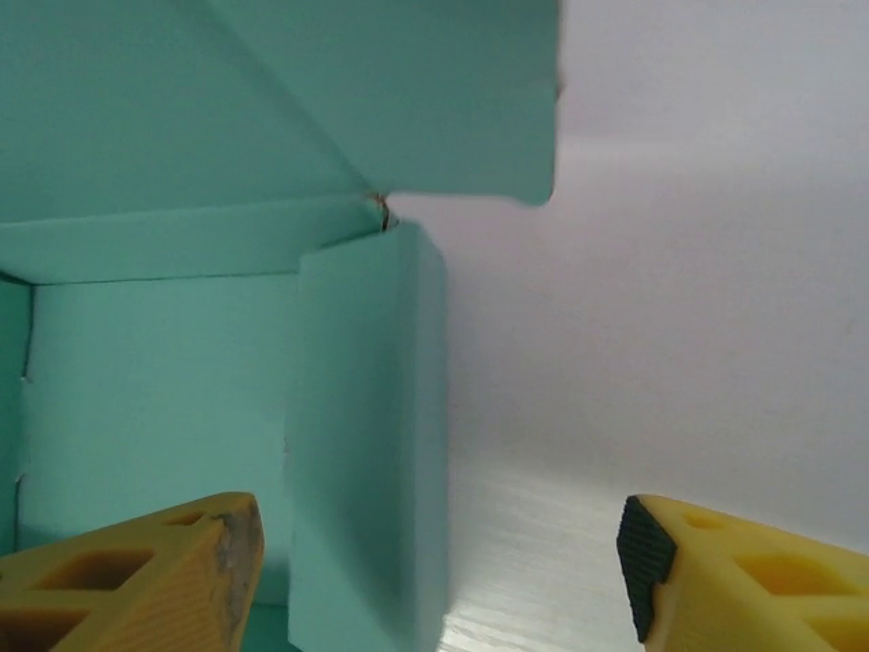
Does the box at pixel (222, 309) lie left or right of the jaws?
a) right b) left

b

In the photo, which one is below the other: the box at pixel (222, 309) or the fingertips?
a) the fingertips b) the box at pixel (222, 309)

a

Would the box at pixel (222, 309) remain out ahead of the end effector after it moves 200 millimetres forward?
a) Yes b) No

b

